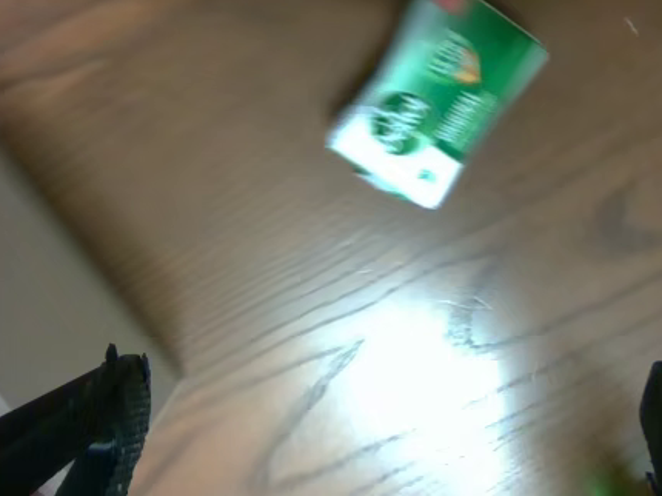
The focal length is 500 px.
How wide does the hand have to open to take the green soap carton? Report lengths in mm.
~52 millimeters.

length the green soap carton please
Report lengths in mm.
~87 millimeters.

